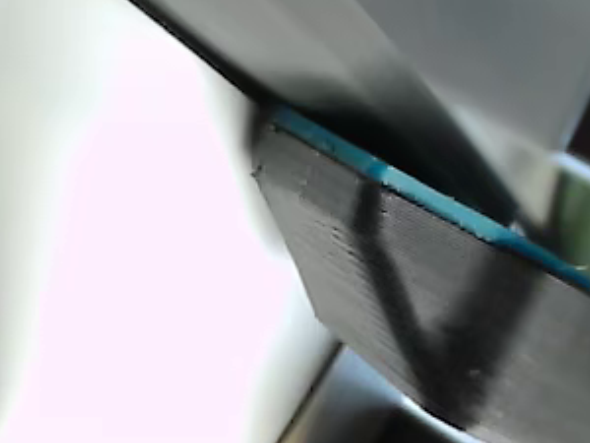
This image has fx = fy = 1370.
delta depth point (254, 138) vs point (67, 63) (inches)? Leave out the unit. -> 1.2
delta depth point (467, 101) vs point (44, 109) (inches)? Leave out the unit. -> 7.7
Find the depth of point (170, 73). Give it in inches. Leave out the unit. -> 5.1
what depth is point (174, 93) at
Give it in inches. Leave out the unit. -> 5.2
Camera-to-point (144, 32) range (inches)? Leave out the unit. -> 4.9
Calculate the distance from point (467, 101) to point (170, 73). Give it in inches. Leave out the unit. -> 7.5
